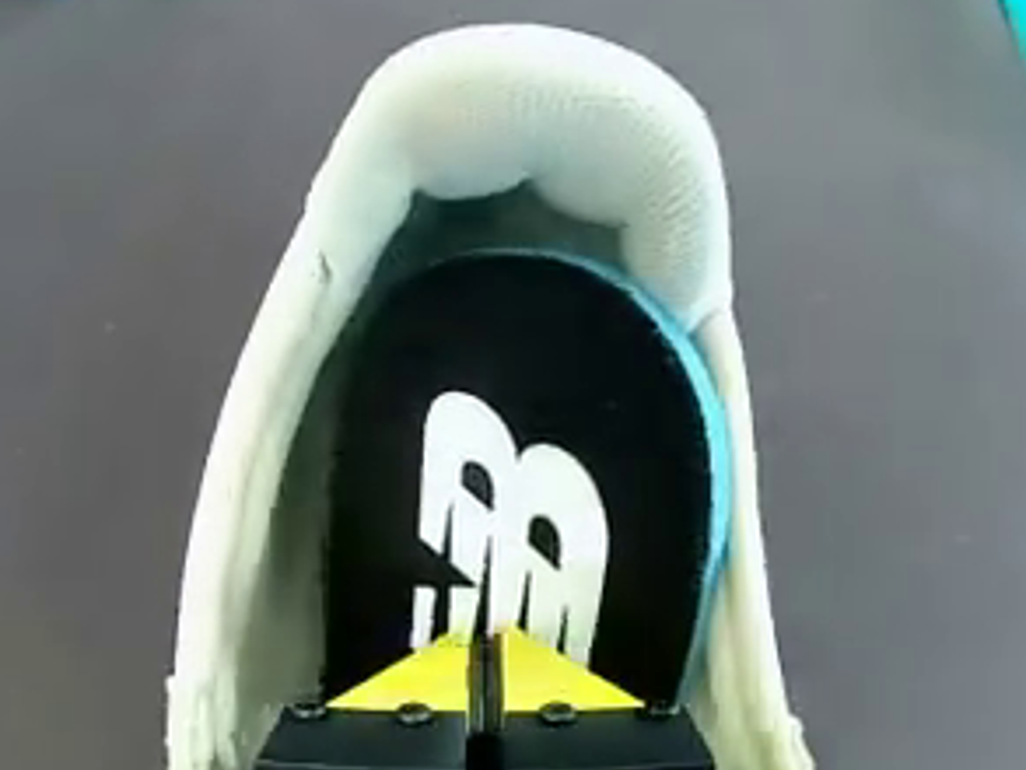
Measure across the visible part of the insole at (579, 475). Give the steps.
True size ≈ 5.3 cm
Opposite edges: (331, 473), (727, 477)
Size in the image = √((727 − 331)² + (477 − 473)²) = 396 px
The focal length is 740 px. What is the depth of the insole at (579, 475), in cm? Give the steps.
Distance from the camera = focal length × true size / size in the image = 740 × 5.3 / 396 = 9.9 cm
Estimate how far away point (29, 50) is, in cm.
19.1
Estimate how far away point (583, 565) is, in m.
0.096
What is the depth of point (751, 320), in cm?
20.4
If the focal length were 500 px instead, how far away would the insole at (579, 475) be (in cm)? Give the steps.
Distance from the camera = focal length × true size / size in the image = 500 × 5.3 / 396 = 6.7 cm
